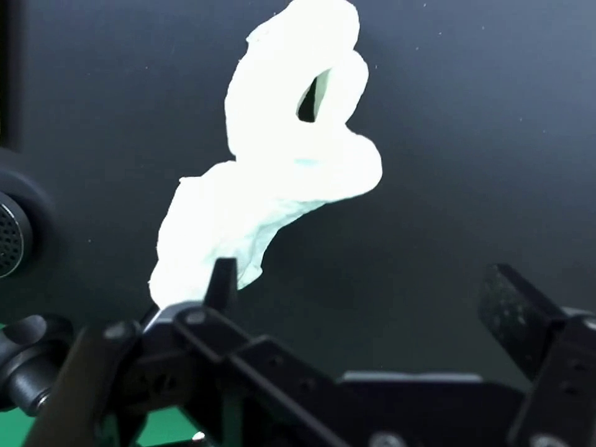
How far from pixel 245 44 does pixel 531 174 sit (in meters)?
0.265

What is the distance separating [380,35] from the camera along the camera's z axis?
37.2cm

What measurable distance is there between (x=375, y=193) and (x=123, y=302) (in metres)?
0.280

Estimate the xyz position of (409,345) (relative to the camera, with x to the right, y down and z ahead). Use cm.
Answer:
(11.1, 12.2, 46.2)

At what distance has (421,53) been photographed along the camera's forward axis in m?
0.374

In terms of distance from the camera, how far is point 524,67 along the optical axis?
0.373 metres

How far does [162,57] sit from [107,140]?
0.094m

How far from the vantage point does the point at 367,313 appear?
45.3 centimetres

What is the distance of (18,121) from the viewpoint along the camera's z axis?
41.4cm

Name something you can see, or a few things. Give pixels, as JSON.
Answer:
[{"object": "towel", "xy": [274, 167]}]

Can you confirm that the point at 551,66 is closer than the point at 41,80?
Yes

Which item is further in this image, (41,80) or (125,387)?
(41,80)

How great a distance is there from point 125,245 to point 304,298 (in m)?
0.186

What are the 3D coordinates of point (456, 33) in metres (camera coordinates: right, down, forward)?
(0.125, -0.150, 0.368)

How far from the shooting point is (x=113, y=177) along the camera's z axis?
0.424m

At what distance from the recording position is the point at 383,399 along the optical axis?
9.1 cm

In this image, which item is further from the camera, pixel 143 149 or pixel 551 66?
pixel 143 149

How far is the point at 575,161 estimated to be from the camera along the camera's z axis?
1.292ft
